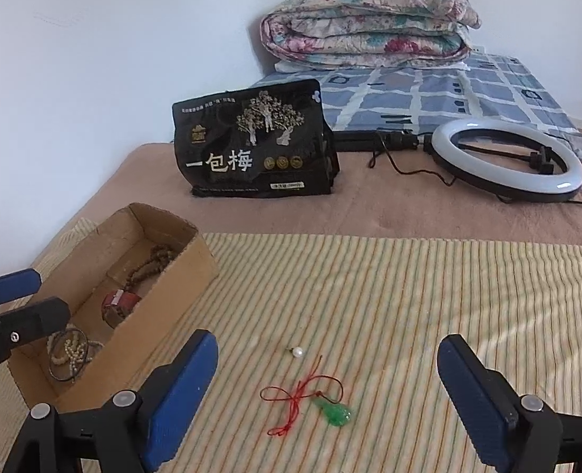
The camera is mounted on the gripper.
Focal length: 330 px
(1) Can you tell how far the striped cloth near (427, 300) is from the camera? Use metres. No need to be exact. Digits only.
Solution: 0.27
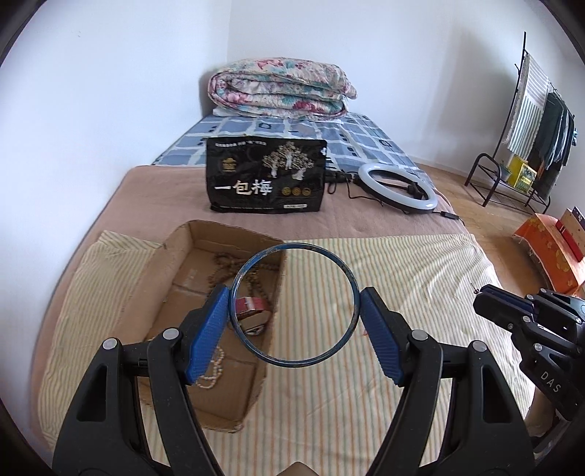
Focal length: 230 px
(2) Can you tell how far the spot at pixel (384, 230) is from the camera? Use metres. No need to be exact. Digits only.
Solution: 0.46
